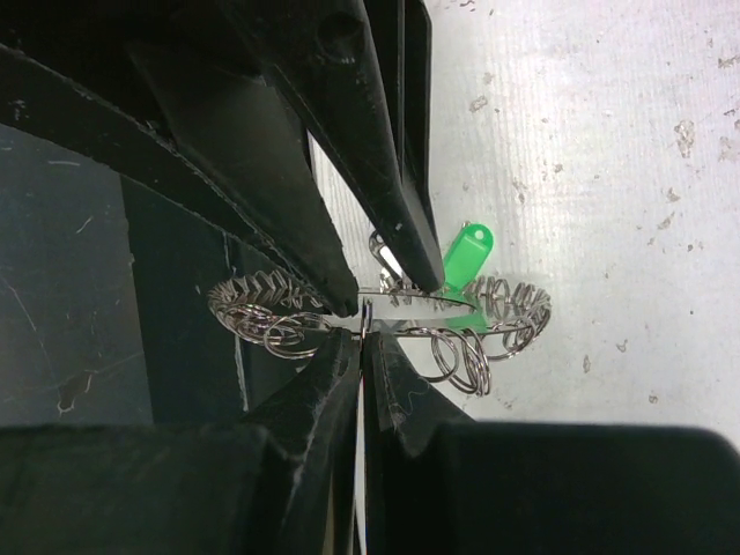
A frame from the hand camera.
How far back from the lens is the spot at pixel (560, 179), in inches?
12.0 in.
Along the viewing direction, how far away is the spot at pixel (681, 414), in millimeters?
304 mm.
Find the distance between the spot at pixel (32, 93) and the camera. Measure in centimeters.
8.4 cm.
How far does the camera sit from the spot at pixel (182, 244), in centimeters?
34.3 cm.
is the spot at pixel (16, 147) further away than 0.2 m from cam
Yes.
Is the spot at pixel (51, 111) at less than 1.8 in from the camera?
No.
